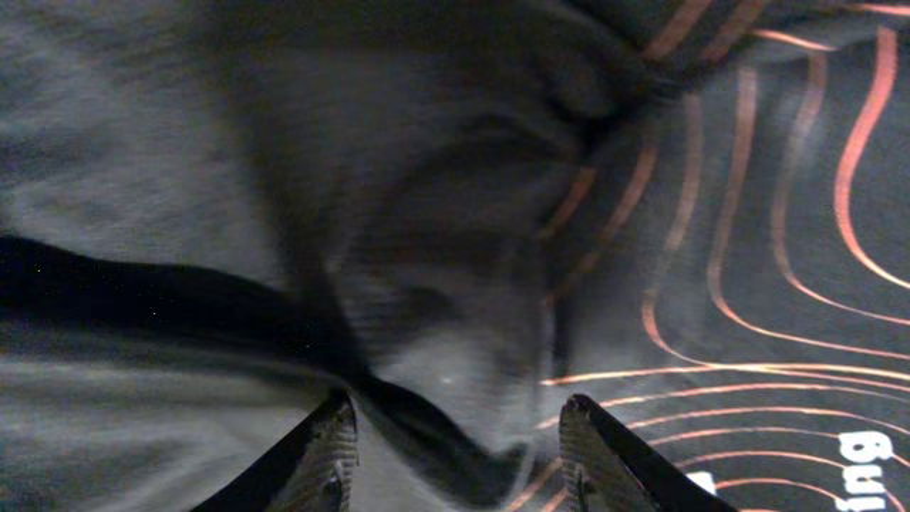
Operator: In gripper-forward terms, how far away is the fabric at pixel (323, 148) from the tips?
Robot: 1.5 cm
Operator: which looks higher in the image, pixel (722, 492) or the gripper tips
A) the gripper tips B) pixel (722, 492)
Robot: A
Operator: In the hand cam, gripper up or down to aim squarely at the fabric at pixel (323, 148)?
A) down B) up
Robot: B
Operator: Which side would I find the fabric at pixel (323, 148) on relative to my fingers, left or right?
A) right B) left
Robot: B
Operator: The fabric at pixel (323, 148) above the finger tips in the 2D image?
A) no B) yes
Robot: B
